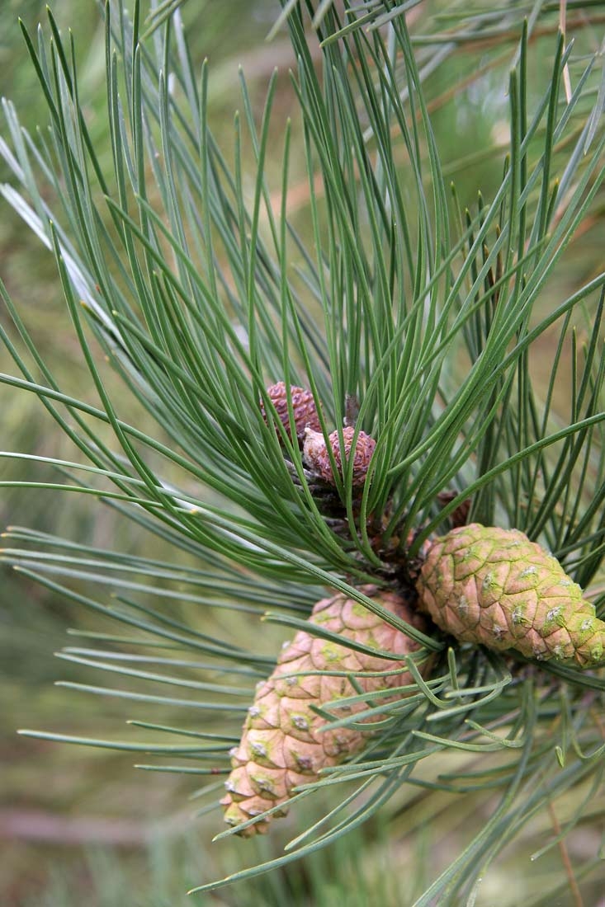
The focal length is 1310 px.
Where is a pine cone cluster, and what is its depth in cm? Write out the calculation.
Pixel: (316, 437)
Endpoints: (267, 387), (365, 476)
Apparent size = √((365 - 267)² + (476 - 387)²) = 132 px
Real size ≈ 2.7 cm
Distance from the camera = focal length × real size / apparent size = 1310 × 2.7 / 132 = 26.8 cm
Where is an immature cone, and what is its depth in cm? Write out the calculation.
Pixel: (291, 703)
Endpoints: (228, 823), (394, 592)
Apparent size = √((394 - 228)² + (823 - 592)²) = 284 px
Real size ≈ 6.0 cm
Distance from the camera = focal length × real size / apparent size = 1310 × 6.0 / 284 = 27.7 cm
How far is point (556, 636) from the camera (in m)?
0.257
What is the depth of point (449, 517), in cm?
30.6
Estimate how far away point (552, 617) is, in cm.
25.7
